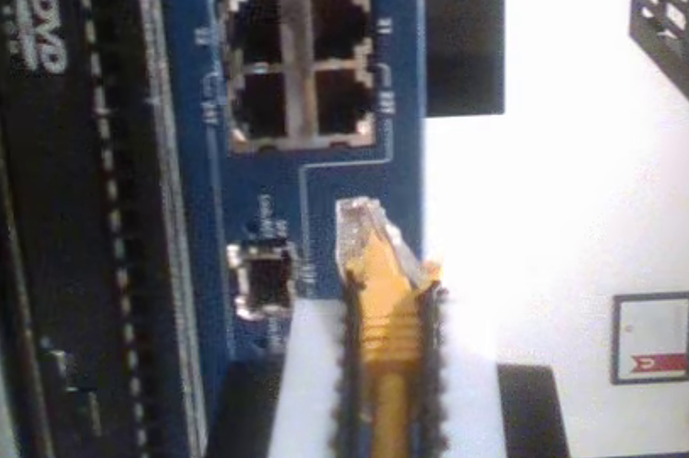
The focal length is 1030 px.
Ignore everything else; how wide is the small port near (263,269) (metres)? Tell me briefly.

For the small port near (263,269), the width is 0.011 metres.

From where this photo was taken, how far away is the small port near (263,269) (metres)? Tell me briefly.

The distance between the lens and the small port near (263,269) is 0.192 metres.

